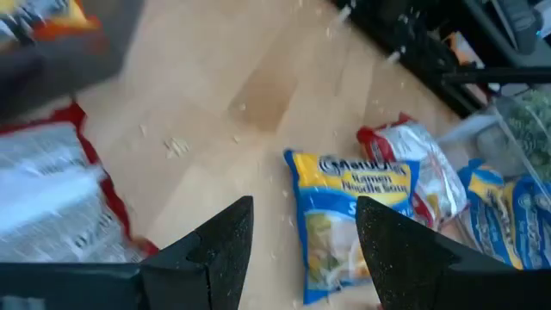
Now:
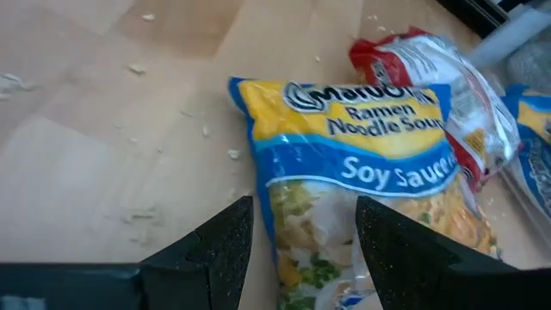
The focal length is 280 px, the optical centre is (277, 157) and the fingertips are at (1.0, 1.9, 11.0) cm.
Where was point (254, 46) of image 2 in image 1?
[298, 125]
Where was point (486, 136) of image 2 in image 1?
[439, 198]
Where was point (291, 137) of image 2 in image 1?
[320, 188]
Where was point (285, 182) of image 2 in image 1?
[315, 213]
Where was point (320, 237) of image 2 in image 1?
[332, 244]
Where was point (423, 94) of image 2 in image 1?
[400, 168]
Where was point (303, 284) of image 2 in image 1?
[322, 268]
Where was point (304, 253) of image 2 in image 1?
[323, 252]
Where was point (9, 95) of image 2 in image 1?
[183, 153]
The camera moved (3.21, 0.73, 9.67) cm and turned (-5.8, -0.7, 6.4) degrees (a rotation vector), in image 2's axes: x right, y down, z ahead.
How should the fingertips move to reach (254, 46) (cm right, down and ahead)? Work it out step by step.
Same point in image 1: (298, 125)
Lens distortion: small
Without the rotation = (298, 125) rotated by (5.8, 0.7, -6.4) degrees = (296, 93)
Parallax in y = 93 - 46 = 47 px
Pixels from centre = 93 - 157 = -64 px
Depth = (focal length * move down - pixels from centre * move ahead) / parallax = (280 * 0.73 - (-64) * 9.67) / 47 = (204.4 - (-618.88)) / 47 = 823.28 / 47 = 17.5 cm
Right of the camera = (x - centre x) * depth / focal length = (254 - 277) * 17.5 / 280 = -1.4 cm
Down from the camera = (y - centre y) * depth / focal length = (46 - 157) * 17.5 / 280 = -6.9 cm
From the fingertips = (right, down, depth) - fingertips = (-1.4, -6.9, 17.5) - (1.0, 1.9, 11.0) = (-2.4, -8.8, 6.5) cm
Is that point where the fingertips would close? no
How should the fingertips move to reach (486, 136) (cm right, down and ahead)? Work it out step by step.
Same point in image 1: (439, 198)
Lens distortion: small
Without the rotation = (439, 198) rotated by (5.8, 0.7, -6.4) degrees = (445, 151)
Parallax in x = 445 - 486 = -41 px
Pixels from centre = 445 - 277 = 168 px
Depth = (focal length * move right - pixels from centre * move ahead) / parallax = (280 * 3.21 - 168 * 9.67) / (-41) = (898.8 - 1624.56) / (-41) = -725.76 / (-41) = 17.7 cm
Right of the camera ≈ 13.4 cm
Down from the camera ≈ -1.4 cm
From the fingertips = (right, down, depth) - fingertips = (13.4, -1.4, 17.7) - (1.0, 1.9, 11.0) = (12.4, -3.3, 6.7) cm
Is that point where the fingertips would close? no
